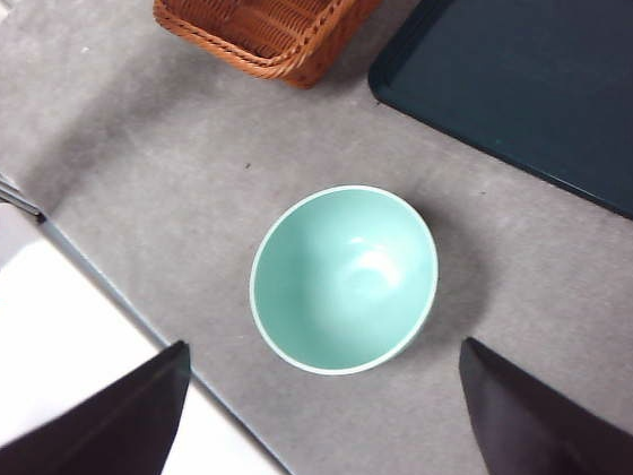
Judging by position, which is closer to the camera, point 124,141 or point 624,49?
point 624,49

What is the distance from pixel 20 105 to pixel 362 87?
415 millimetres

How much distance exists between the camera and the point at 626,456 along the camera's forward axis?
0.073 metres

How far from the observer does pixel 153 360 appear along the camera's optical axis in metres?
0.111

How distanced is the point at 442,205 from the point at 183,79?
0.980 feet

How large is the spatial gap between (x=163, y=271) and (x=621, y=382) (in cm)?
33.6

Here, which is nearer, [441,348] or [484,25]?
[441,348]

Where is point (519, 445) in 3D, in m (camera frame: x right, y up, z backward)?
(0.036, -0.037, -0.092)

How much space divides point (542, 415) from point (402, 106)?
342 mm

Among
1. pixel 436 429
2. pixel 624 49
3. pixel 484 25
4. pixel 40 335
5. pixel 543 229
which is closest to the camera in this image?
pixel 436 429

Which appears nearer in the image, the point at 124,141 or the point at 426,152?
the point at 426,152

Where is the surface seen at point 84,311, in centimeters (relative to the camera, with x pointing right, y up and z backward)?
(-20.0, -6.4, -44.4)

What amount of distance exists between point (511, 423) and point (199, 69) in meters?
0.484

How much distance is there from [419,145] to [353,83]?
0.294ft

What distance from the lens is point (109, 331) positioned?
1.398ft

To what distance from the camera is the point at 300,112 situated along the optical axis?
17.36 inches

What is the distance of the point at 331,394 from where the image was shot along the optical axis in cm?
34.2

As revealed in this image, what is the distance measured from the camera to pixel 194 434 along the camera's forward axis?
0.365 meters

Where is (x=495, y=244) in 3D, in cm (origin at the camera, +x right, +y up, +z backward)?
(11.9, -0.5, -33.8)

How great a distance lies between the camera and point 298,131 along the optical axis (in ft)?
1.422

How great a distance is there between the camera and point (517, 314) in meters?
0.317

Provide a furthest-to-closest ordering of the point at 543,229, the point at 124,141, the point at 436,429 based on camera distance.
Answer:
the point at 124,141 > the point at 543,229 > the point at 436,429

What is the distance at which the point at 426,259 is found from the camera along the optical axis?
314 millimetres
